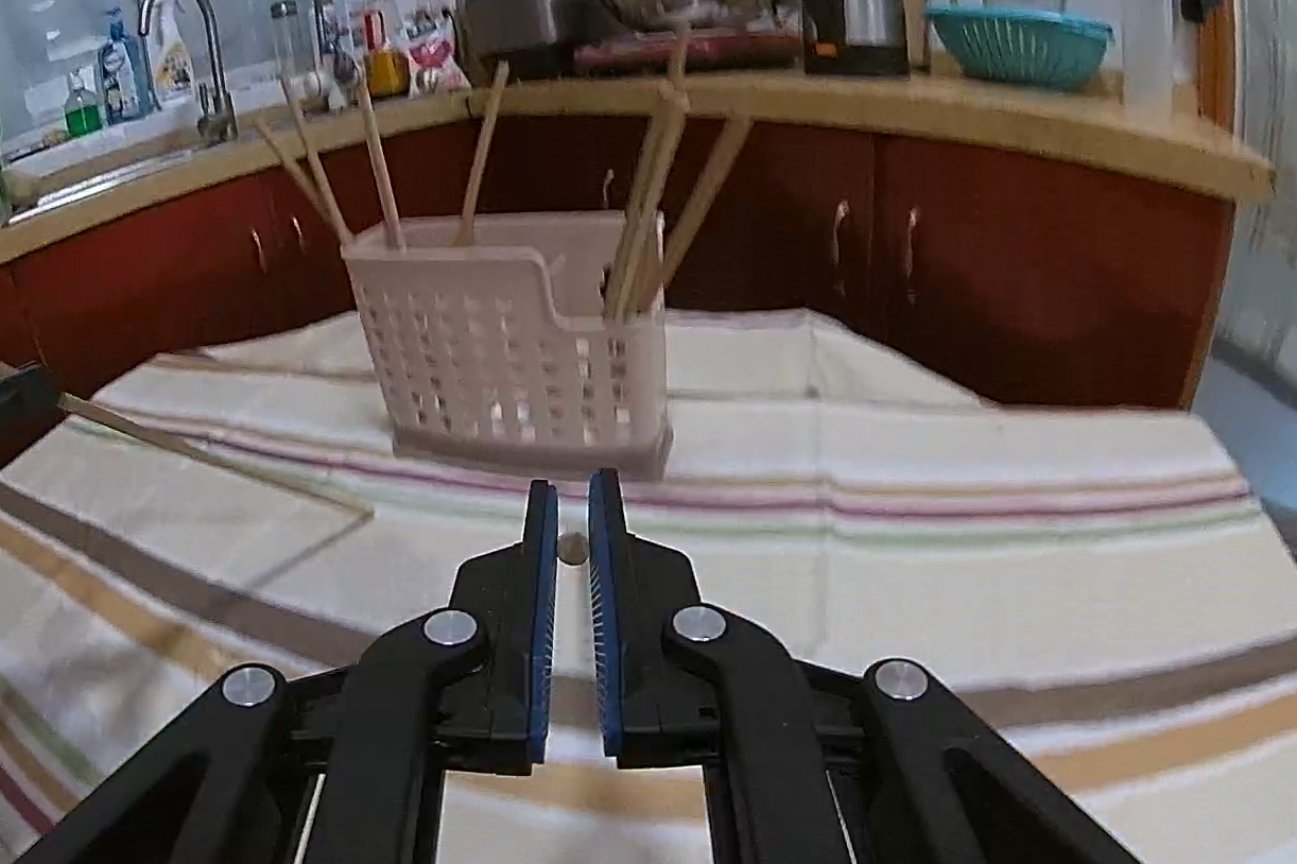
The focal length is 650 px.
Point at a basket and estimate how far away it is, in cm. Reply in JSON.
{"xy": [1027, 47], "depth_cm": 62.2}
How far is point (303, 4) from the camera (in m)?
1.34
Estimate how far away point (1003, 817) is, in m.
0.04
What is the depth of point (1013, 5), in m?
0.67
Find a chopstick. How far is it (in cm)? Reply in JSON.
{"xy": [485, 142], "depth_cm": 41.4}
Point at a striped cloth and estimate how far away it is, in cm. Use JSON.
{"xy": [1086, 574], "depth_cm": 24.2}
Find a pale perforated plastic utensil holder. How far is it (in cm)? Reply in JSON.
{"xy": [497, 353], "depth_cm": 35.8}
